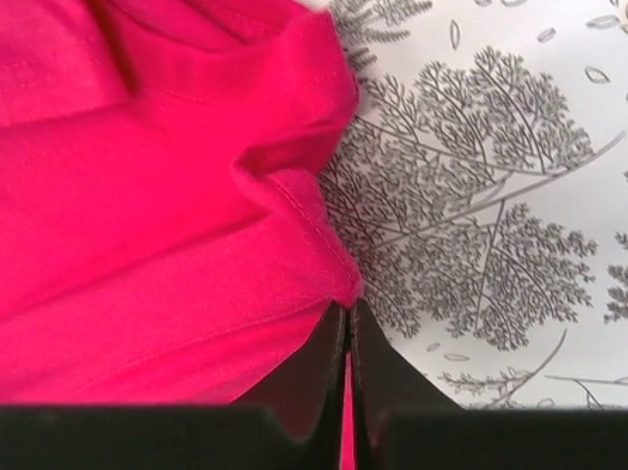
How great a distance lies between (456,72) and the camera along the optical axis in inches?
6.38

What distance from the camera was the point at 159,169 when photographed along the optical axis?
0.19 metres

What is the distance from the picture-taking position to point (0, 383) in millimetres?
242

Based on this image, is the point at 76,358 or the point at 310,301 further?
the point at 76,358

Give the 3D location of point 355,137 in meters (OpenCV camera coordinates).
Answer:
(0.014, -0.032, 0.181)

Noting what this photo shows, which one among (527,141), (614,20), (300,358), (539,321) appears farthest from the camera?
(539,321)

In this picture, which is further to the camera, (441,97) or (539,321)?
(539,321)

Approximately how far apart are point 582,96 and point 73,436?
161 millimetres

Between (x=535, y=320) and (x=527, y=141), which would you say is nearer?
(x=527, y=141)

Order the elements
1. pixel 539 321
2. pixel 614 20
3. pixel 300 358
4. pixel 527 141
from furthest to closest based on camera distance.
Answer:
1. pixel 539 321
2. pixel 527 141
3. pixel 614 20
4. pixel 300 358

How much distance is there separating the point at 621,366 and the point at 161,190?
0.571 feet

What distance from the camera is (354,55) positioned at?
169 millimetres

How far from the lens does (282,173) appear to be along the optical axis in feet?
0.56

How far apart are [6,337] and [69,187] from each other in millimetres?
76

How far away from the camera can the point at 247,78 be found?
174 mm

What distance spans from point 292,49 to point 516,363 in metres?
0.14

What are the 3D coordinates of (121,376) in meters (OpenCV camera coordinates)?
(-0.074, 0.055, 0.220)

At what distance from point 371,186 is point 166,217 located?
7.2cm

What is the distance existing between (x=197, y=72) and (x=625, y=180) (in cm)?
13.7

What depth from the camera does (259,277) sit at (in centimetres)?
18.4

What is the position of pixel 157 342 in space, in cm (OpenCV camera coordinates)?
(-5.8, 4.0, 20.8)

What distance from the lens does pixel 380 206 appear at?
18.9 cm

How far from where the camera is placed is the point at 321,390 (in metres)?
0.09
